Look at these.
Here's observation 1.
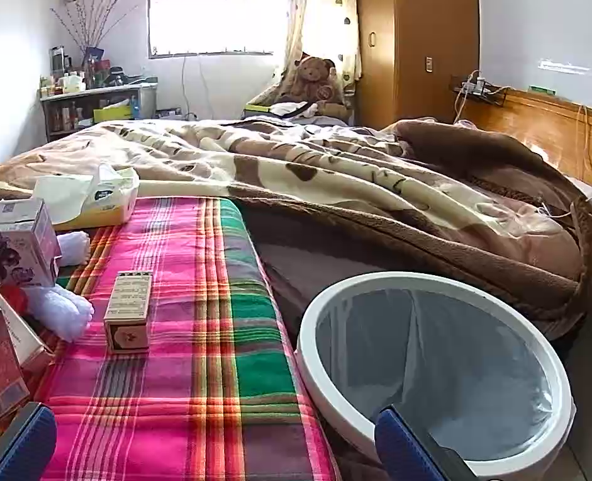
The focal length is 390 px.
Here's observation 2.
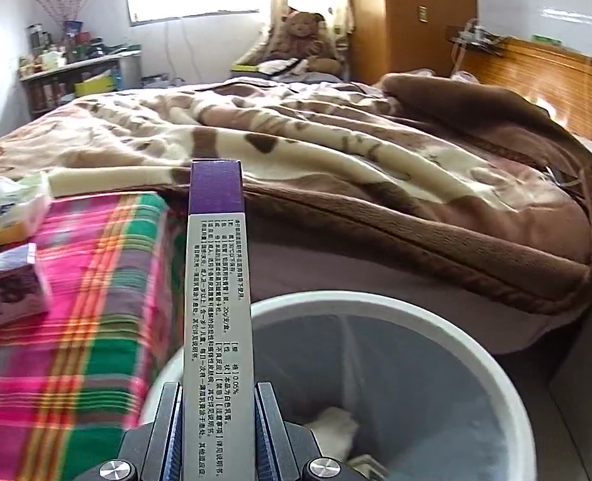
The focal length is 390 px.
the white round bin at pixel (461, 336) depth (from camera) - 10.3in.
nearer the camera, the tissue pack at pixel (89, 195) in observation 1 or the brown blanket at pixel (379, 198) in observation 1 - The tissue pack.
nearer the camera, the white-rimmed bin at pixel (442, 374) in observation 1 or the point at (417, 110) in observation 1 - The white-rimmed bin at pixel (442, 374) in observation 1.
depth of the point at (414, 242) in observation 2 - 20.9in.
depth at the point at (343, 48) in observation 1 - 99.7in.
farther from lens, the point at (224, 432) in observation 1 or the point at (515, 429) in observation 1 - The point at (515, 429) in observation 1.
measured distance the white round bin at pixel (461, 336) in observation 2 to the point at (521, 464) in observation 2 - 4.2in.
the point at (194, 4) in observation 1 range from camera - 93.9in.
